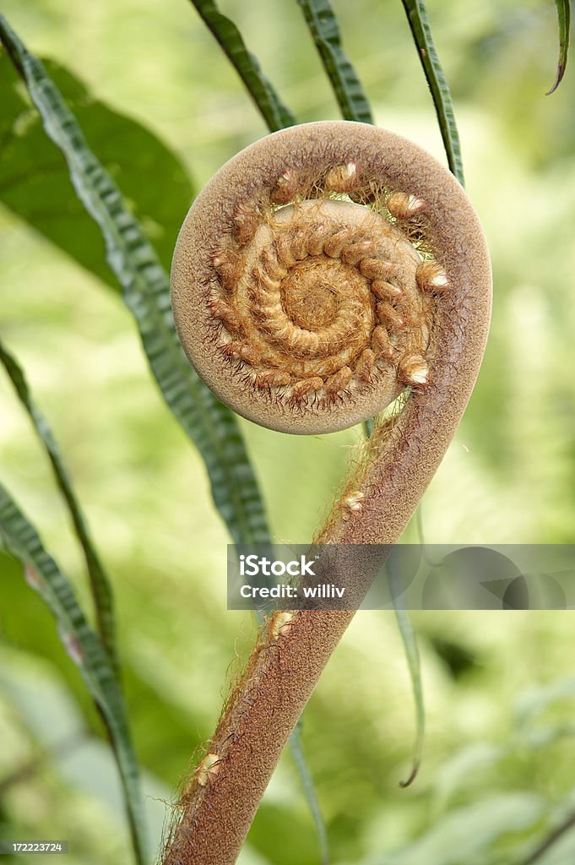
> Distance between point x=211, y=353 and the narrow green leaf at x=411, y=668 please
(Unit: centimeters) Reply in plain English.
7.5 centimeters or so.
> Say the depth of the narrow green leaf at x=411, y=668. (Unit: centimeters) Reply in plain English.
I'd estimate 23.1 centimeters.
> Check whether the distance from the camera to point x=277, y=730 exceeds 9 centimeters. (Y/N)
Y.
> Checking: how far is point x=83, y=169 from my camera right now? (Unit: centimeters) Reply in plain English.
Estimated at 23.6 centimeters.
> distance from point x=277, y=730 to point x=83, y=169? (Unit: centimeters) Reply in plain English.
I get 11.7 centimeters.
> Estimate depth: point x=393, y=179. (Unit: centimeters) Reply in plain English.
Maybe 20.9 centimeters.
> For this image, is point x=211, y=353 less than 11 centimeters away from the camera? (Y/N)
N.
